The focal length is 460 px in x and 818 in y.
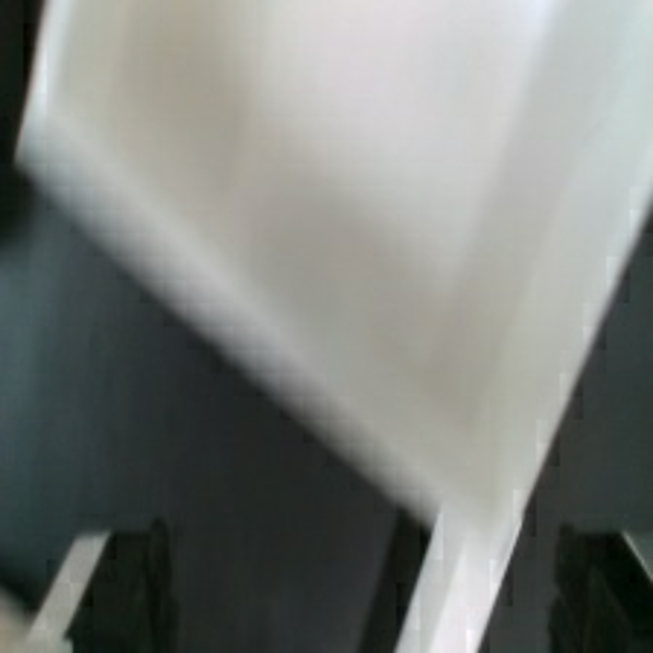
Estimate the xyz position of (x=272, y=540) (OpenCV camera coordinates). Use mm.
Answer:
(-31, 65, 241)

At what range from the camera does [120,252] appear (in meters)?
0.218

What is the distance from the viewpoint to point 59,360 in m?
0.227

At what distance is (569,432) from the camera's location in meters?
0.230

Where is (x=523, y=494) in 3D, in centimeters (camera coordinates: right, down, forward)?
(9.7, 4.9, 23.4)

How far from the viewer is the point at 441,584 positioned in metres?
0.223

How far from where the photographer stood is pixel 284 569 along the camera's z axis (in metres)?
0.244

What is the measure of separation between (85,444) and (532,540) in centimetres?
22.9

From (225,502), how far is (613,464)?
19.7cm

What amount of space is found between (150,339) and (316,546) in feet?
0.337

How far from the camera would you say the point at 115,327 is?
224 mm

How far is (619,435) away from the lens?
0.229 metres

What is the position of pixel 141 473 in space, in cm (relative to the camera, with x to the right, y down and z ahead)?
(-9.7, 4.4, 23.6)

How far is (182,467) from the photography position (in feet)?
0.772

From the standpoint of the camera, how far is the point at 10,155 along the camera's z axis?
0.211 metres

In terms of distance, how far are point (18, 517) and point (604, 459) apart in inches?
11.86

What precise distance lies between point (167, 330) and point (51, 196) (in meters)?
0.062

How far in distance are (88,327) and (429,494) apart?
0.175 metres
